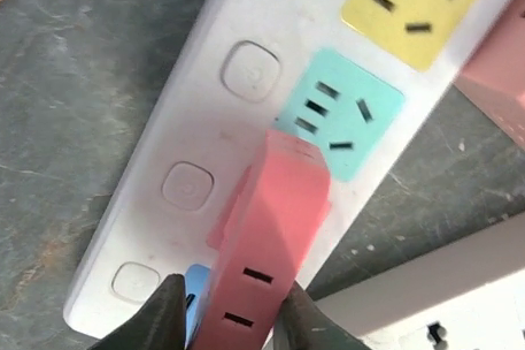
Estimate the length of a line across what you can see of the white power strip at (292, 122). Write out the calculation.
True size ≈ 7.8 cm
Edges: (185, 46), (378, 184)
Apparent size = √((378 - 185)² + (184 - 46)²) = 237 px
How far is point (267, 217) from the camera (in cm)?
11.3
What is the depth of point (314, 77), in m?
0.151
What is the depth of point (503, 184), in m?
0.210
